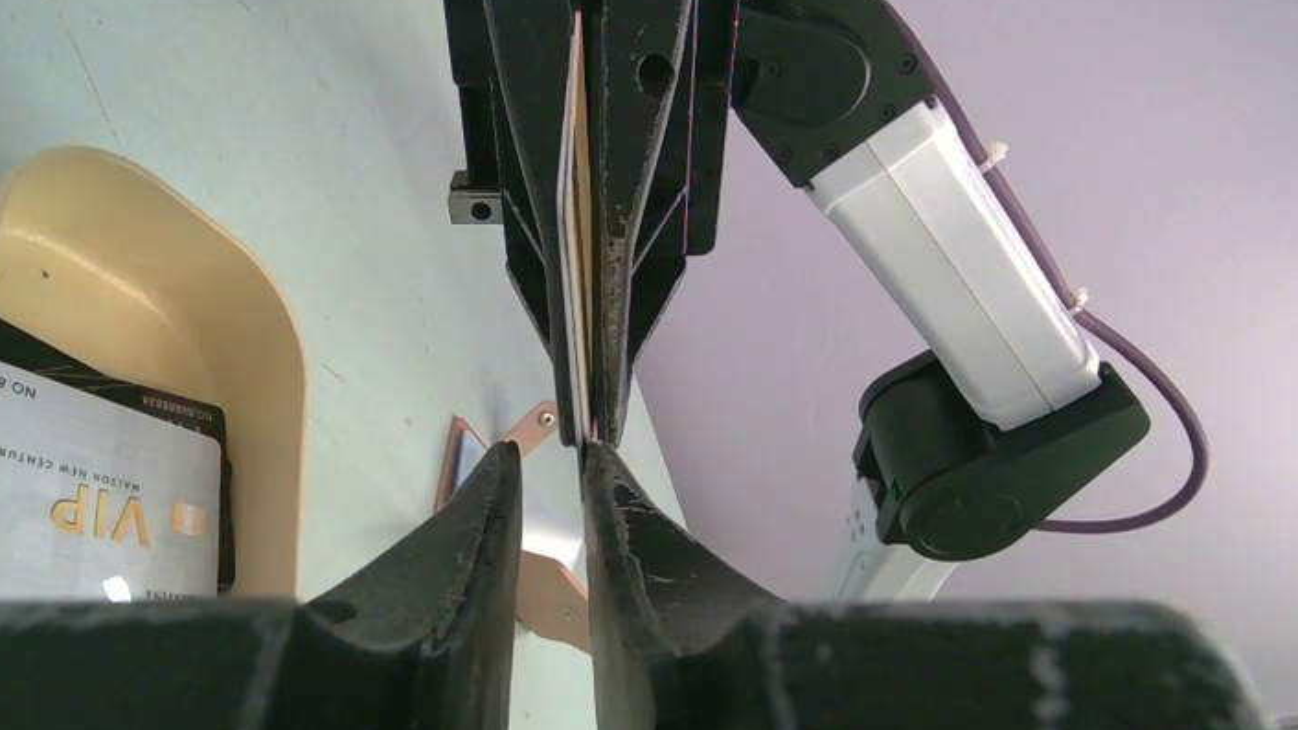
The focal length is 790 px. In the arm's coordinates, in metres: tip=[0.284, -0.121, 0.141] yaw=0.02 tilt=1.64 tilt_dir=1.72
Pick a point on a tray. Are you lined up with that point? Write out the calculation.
Tray: at (258, 296)
Spot straight below the gripper: (44, 627)
Offset right in the image ≈ -0.009 m (measured parallel to the ground, though from here the point appears right of the landing spot)
Offset up in the image ≈ 0.099 m
Image right, in the arm's axes = (cos(yaw), sin(yaw)) = (cos(0.02), sin(0.02)) = (1.000, 0.020)
Image up, in the arm's axes = (-sin(yaw), cos(yaw)) = (-0.020, 1.000)
Move = offset right × image right + offset up × image up = -0.009 × (1.000, 0.020) + 0.099 × (-0.020, 1.000) = (-0.011, 0.099) m
Target = tip + move = (0.284, -0.121) + (-0.011, 0.099) = (0.273, -0.022) m
Distance to move = √((-0.011)² + 0.099²) = 0.100 m
Lined up (within 0.02 m)? 0.100 ≥ 0.02, so no
